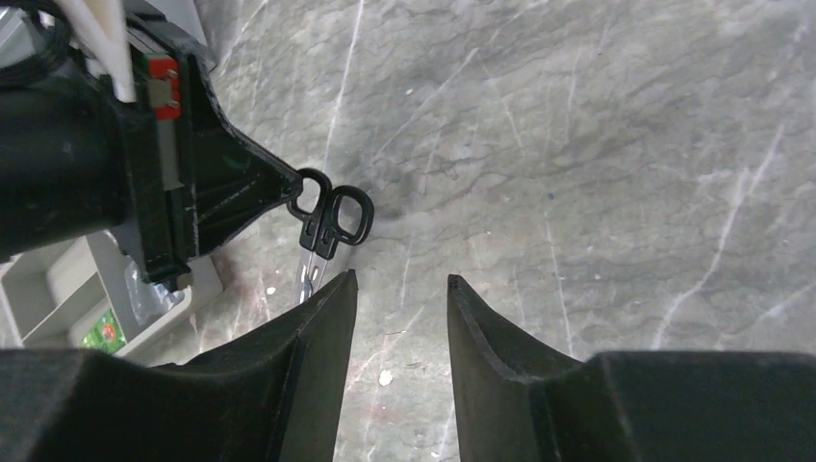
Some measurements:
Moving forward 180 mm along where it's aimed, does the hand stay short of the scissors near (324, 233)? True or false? false
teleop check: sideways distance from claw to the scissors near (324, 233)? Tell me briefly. It comes to 48 mm to the left.
